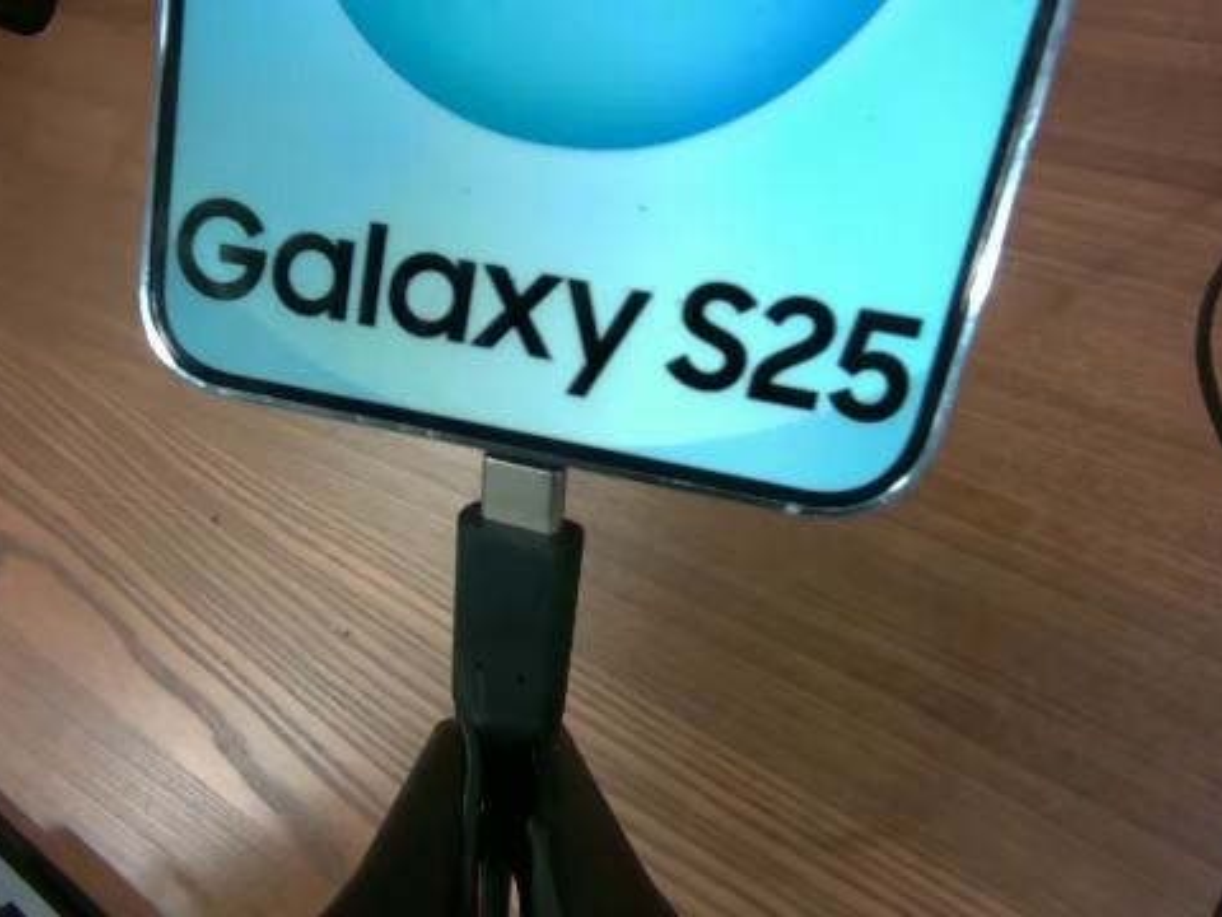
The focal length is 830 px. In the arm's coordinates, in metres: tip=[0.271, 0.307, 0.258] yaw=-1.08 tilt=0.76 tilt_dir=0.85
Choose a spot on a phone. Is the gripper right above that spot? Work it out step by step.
Phone: pixel (589, 233)
Spot straight below the gripper: (712, 707)
Error right in the picture: about 0.019 m, after correcting for the viewing angle (in raw pixels, the point is left of the landing spot)
Error up in the picture: about 0.044 m
Picture right, in the arm's axes = (cos(yaw), sin(yaw)) = (cos(-1.08), sin(-1.08)) = (0.471, -0.882)
Picture up, in the arm's axes = (-sin(yaw), cos(yaw)) = (0.882, 0.471)
Move = error right * picture right + error up * picture up = 0.019 * (0.471, -0.882) + 0.044 * (0.882, 0.471) = (0.048, 0.004) m
Goal = tip + move = (0.271, 0.307) + (0.048, 0.004) = (0.319, 0.311) m
Distance to move = sqrt(0.048^2 + 0.004^2) = 0.048 m
Lined up (within 0.02 m)? 0.048 >= 0.02, so no
